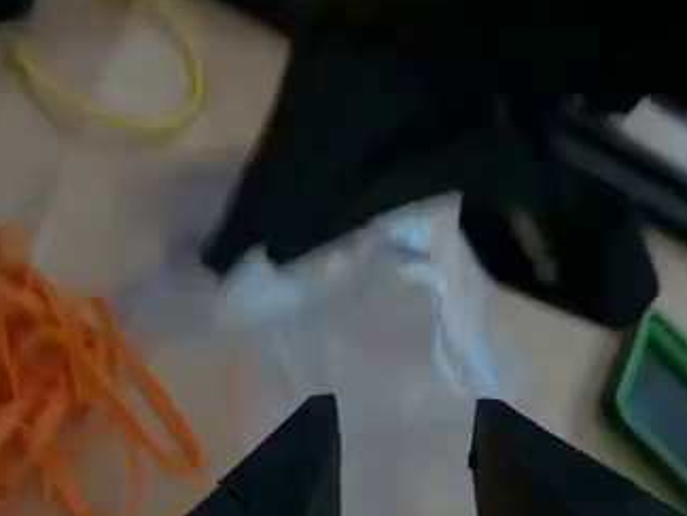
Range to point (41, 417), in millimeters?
Around 223 millimeters
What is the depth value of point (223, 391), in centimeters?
Around 28.1 centimeters
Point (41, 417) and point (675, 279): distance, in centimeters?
Around 46.9 centimeters
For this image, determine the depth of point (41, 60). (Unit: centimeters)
Around 32.9 centimeters
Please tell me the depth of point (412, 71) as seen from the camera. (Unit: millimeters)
Around 156 millimeters
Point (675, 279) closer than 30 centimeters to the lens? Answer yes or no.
No
